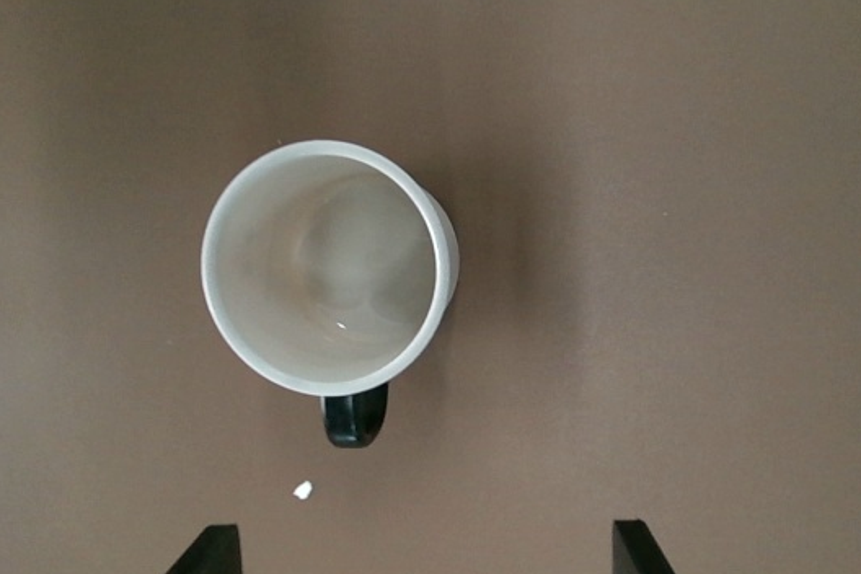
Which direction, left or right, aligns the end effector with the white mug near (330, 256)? Left
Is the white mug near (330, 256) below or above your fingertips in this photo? Above
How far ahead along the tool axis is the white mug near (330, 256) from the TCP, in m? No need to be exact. 0.16 metres
